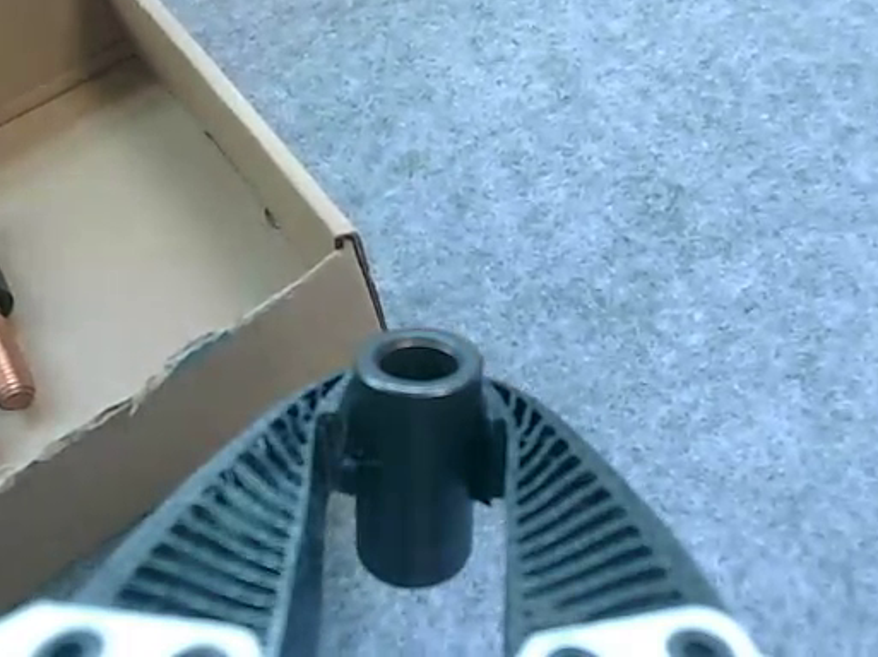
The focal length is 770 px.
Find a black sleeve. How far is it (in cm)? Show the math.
Location: (413, 478)
Opposite edges: (420, 329), (420, 587)
Size in pixels = 587 - 329 = 258 px
True size ≈ 4.1 cm
Depth = focal length * true size / size in pixels = 770 * 4.1 / 258 = 12.2 cm
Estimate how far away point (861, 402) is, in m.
0.186
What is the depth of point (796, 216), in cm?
21.6
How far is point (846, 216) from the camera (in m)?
0.215
